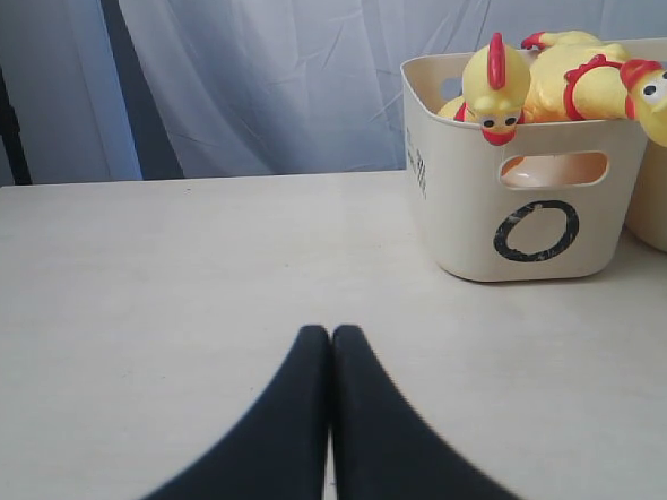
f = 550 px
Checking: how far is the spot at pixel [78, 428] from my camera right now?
Roughly 36.9 cm
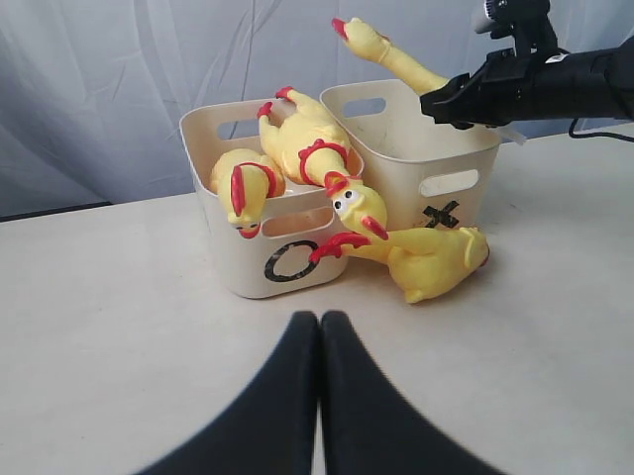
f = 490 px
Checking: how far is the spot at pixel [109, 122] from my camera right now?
Roughly 81.6 cm
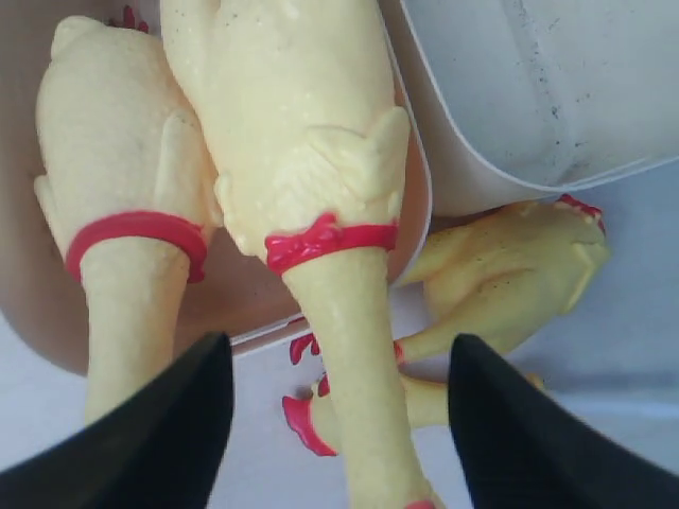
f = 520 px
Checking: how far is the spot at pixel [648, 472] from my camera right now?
Roughly 6.8 cm
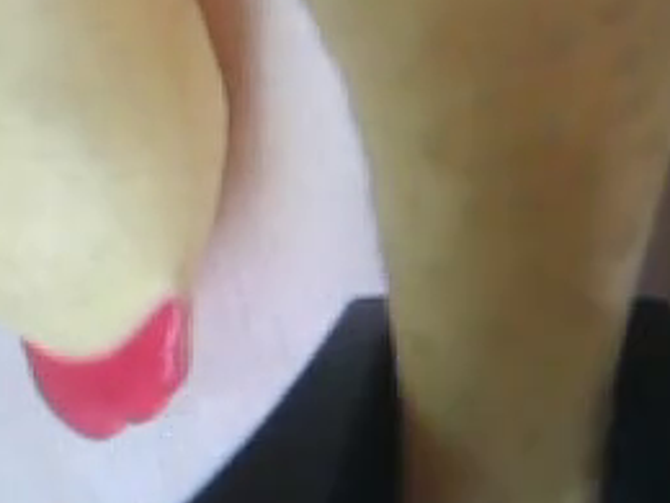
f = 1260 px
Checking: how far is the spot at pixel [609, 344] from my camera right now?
Roughly 9.8 cm
